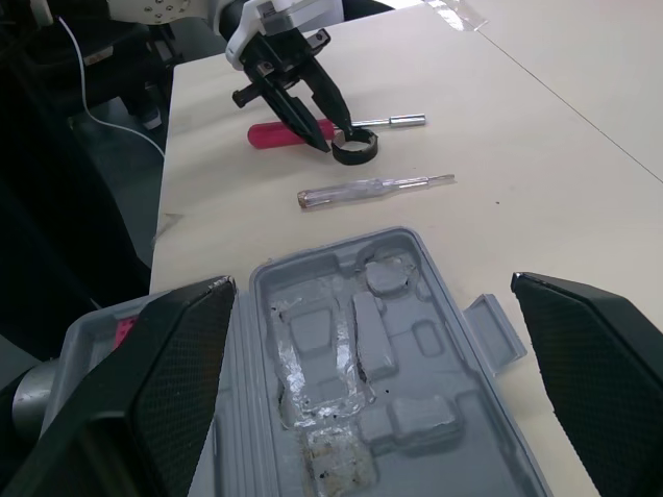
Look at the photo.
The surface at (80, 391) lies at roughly 0.058 metres from the camera.
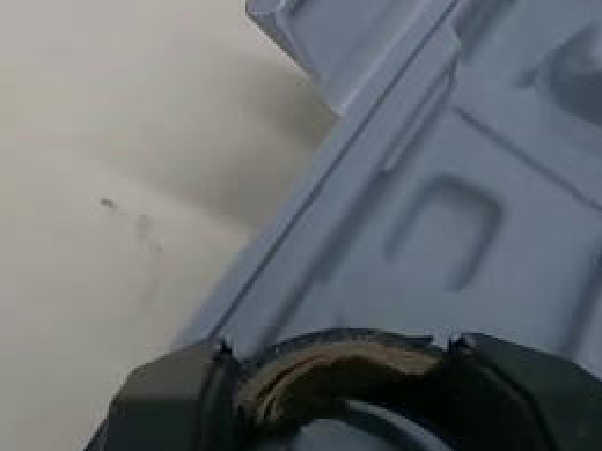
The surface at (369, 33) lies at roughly 0.151 metres from the camera.
